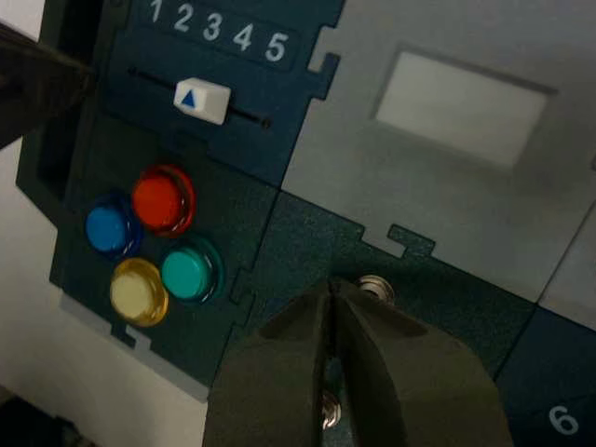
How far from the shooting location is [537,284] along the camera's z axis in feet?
0.415

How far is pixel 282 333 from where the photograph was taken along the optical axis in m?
0.092

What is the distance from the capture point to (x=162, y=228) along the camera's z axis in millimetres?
172

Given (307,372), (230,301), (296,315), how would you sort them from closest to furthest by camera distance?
(307,372) < (296,315) < (230,301)

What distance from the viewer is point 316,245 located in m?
0.154

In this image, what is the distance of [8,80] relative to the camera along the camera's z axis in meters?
0.158

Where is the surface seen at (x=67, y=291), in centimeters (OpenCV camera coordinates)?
(-12.2, 3.6, 21.1)

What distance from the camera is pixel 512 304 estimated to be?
13.0 centimetres

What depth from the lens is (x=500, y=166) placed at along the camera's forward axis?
127mm

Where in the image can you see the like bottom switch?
[330,410]

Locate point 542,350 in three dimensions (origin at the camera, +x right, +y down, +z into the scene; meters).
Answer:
(0.081, 0.042, 0.128)

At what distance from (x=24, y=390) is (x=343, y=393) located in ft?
1.204

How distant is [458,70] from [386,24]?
29mm

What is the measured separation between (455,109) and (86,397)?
0.370 meters

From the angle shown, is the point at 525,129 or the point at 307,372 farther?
the point at 525,129

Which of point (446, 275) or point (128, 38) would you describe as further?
point (128, 38)

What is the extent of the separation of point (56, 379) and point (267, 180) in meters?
0.327

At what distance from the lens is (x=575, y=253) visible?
0.122 metres
